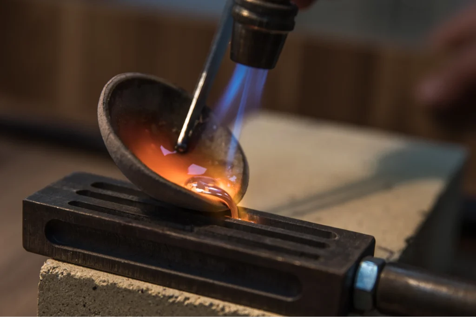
Query: Roughly how long would you say the hex nut near <367, 282> is? Reply in plain English.
Result: Somewhere around 0.019 m.
